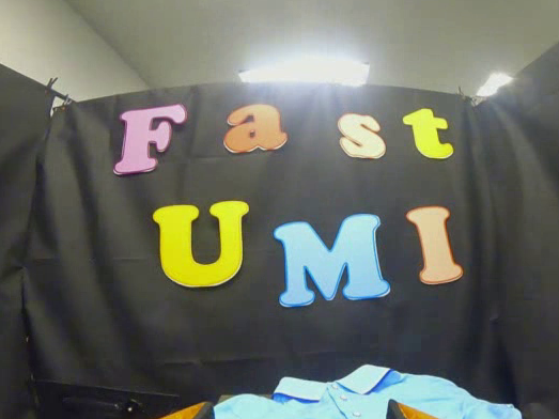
**Question:** how far past the spot at pixel column 261, row 119 is the spot at pixel column 219, row 79, depth-wise
Answer in mm.
**Answer:** 1727

**Question:** Could you work out the distance between the spot at pixel column 277, row 331 and the spot at pixel column 289, row 270? Answer in mm.
**Answer:** 222

**Question:** So how far away from us is the spot at pixel column 277, row 331 in this picture? Answer in mm.
**Answer:** 1013

